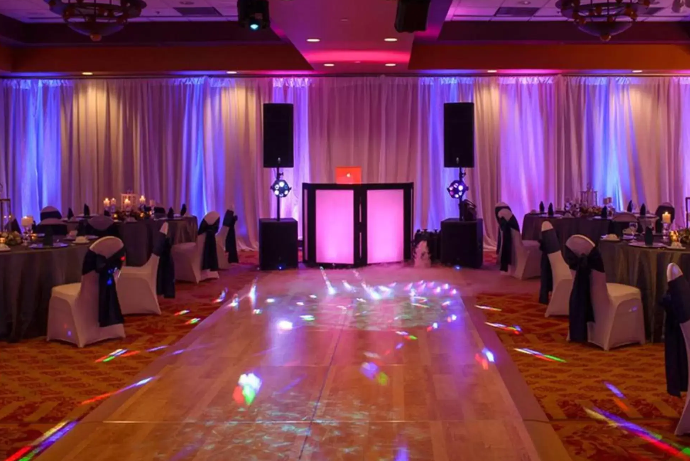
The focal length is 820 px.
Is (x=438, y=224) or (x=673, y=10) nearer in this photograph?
(x=673, y=10)

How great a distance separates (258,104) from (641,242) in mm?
8024

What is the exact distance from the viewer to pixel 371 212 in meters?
11.5

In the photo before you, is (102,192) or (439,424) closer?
(439,424)

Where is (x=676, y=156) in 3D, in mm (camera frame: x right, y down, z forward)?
(5423, -1215, 13338)

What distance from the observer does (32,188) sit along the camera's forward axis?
13579 mm

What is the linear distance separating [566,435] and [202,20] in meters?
9.31

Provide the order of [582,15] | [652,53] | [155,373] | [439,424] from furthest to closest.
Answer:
[652,53] → [582,15] → [155,373] → [439,424]

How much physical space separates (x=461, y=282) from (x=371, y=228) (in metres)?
1.92

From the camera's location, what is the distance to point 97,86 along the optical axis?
531 inches

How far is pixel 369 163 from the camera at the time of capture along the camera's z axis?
44.9 ft

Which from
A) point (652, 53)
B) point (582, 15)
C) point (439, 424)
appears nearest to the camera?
point (439, 424)

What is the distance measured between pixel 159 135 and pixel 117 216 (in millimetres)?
3535

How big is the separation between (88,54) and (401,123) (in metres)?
5.11

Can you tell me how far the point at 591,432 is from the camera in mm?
4564

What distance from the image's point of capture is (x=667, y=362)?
4.73 meters

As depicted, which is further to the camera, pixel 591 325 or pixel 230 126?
pixel 230 126

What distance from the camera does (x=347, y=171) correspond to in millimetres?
12283

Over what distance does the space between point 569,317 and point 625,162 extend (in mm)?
7378

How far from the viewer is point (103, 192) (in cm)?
1362

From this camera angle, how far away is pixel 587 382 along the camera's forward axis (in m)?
5.57

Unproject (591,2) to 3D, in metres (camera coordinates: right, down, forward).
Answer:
(2.78, -2.57, 9.19)

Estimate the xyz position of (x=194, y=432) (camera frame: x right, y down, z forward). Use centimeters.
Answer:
(-85, 114, 461)
